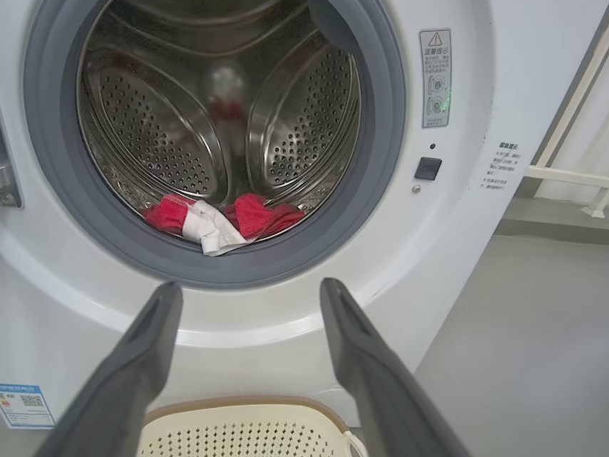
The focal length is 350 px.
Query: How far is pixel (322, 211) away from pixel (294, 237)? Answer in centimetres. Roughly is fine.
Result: 4 cm
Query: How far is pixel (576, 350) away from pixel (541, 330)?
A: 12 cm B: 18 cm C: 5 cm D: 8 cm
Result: D
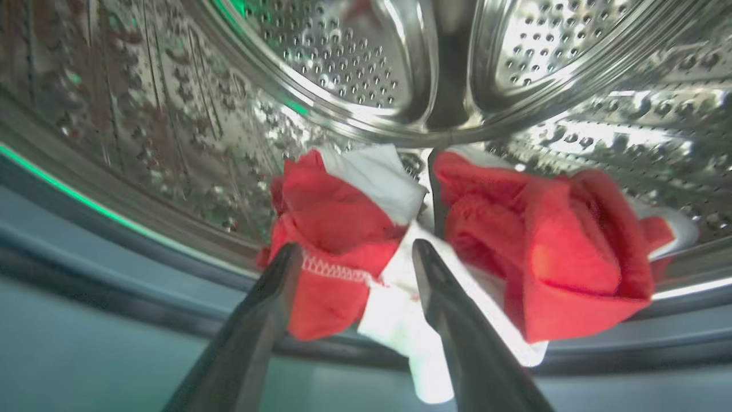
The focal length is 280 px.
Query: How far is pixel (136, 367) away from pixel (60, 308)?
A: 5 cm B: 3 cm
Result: B
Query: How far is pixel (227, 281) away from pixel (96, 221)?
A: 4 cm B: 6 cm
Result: B
